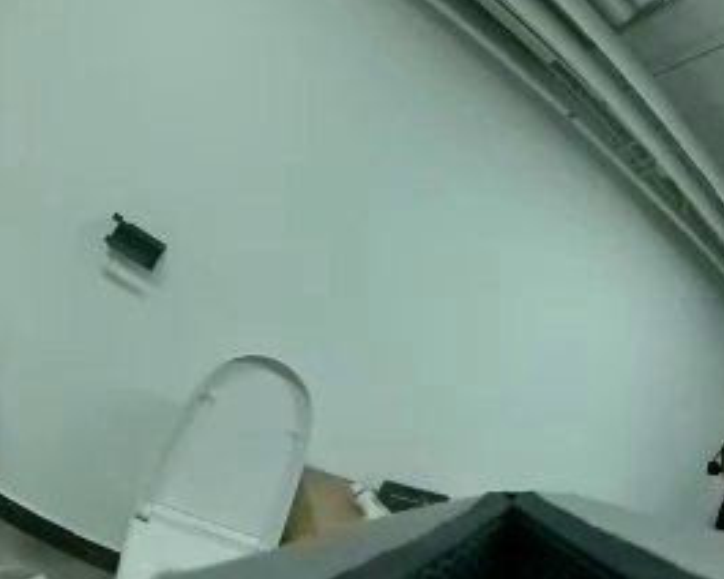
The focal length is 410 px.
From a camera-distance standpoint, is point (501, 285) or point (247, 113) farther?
point (501, 285)

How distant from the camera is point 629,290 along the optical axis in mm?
1896

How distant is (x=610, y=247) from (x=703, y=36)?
1140mm

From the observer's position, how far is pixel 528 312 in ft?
5.64

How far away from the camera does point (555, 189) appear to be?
1776mm

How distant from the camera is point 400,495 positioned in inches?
55.63

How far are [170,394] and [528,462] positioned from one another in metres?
1.48

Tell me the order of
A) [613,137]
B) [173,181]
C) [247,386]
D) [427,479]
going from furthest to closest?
[613,137], [427,479], [173,181], [247,386]

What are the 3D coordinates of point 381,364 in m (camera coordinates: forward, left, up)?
(1.545, -0.065, -0.279)

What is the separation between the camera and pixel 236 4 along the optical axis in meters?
1.43

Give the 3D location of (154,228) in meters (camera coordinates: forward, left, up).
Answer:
(1.371, 0.680, 0.195)

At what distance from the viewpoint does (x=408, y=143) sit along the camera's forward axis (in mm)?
1592

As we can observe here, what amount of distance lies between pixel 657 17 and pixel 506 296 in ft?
4.81

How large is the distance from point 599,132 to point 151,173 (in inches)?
76.24

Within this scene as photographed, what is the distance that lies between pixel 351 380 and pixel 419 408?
0.29 m

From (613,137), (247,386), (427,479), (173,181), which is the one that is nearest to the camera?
(247,386)

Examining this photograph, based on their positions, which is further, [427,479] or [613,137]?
[613,137]

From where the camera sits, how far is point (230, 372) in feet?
3.92

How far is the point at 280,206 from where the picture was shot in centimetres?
147.1

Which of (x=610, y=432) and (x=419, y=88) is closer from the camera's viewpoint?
(x=419, y=88)

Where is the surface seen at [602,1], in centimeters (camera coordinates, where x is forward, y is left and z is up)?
(119.1, -81.9, 112.3)

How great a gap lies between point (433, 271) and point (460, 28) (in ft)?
3.66

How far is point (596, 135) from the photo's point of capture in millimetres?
1733
